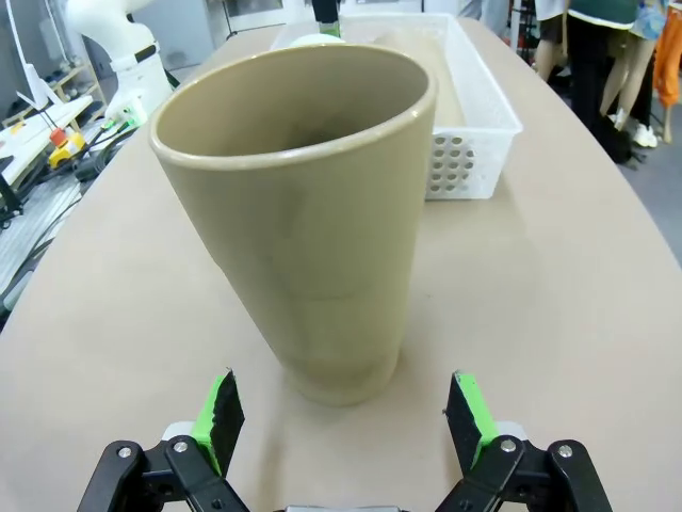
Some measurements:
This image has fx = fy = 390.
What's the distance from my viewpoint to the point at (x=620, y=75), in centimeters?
151.2 cm.
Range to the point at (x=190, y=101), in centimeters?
11.9 cm.
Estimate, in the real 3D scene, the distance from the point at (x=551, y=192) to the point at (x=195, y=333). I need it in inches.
12.1 in.
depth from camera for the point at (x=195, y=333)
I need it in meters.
0.243 m.
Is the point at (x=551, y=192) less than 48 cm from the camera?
Yes.
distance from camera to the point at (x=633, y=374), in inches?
7.4 in.
